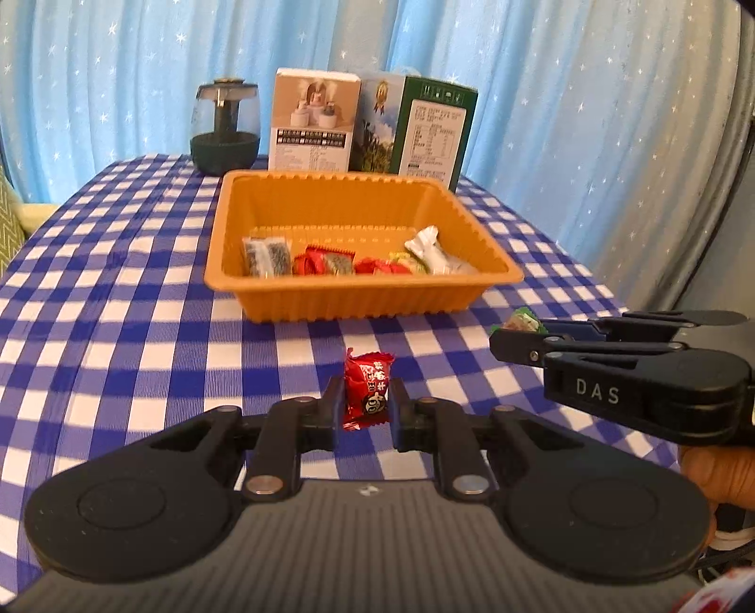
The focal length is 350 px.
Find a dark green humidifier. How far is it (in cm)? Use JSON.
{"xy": [226, 109], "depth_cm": 49.8}
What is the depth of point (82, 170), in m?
0.784
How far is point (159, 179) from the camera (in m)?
0.501
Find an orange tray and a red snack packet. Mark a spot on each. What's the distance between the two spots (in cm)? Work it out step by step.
Orange tray: at (365, 213), depth ≈ 43.8 cm
Red snack packet: at (368, 373), depth ≈ 15.3 cm
Offset in the image plane ≈ 14.1 cm
Depth offset = 43.8 − 15.3 = 28.5 cm
Distance = √(offset in the image plane² + depth offset²) = √(14.1² + 28.5²) = 31.8 cm
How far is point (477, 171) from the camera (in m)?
0.884
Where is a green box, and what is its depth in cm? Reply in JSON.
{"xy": [413, 126], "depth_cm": 46.5}
